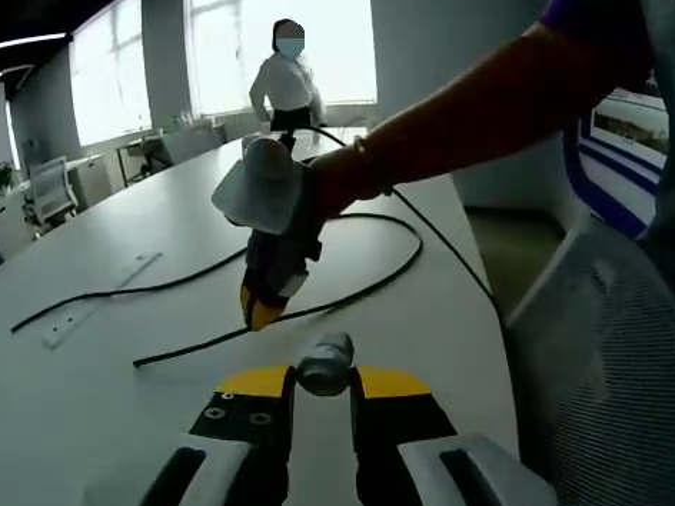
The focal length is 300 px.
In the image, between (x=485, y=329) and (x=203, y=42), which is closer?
(x=485, y=329)

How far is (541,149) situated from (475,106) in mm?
2391

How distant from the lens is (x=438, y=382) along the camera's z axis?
27.0 cm

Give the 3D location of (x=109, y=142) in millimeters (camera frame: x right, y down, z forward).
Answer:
(-3260, -1534, 3208)

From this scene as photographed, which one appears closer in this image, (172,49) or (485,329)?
(485,329)

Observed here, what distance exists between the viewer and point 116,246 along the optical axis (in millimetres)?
553

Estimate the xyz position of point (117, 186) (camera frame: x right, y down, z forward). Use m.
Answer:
(-2.925, -0.840, 3.195)

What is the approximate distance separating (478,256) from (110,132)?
474.0cm

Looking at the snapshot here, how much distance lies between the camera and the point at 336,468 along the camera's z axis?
0.201 m

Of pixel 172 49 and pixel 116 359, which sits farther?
pixel 172 49

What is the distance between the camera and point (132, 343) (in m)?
0.313

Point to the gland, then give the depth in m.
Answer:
[323,363], 0.111 m

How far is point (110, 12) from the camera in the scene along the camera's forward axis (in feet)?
7.404

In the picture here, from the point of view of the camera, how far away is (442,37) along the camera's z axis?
1.727m

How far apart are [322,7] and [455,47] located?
1.153 metres

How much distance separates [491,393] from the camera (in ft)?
0.807

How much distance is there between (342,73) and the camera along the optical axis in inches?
86.44

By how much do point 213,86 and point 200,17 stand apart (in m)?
0.821
